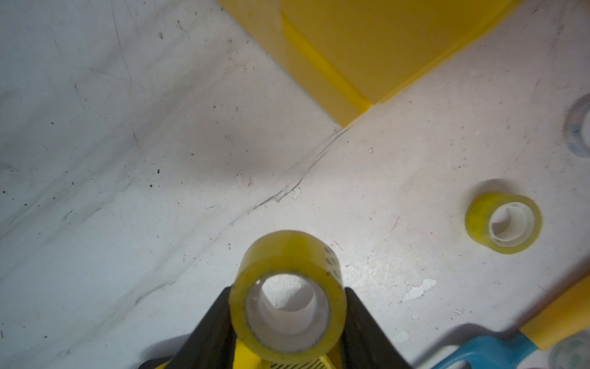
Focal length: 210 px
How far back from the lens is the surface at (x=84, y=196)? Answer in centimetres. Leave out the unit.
20.8

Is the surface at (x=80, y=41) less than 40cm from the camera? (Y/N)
Y

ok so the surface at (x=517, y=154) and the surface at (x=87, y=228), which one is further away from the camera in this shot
surface at (x=87, y=228)

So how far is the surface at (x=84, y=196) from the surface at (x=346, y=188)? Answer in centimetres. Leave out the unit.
25.9

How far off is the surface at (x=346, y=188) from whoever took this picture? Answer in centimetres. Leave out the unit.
19.1

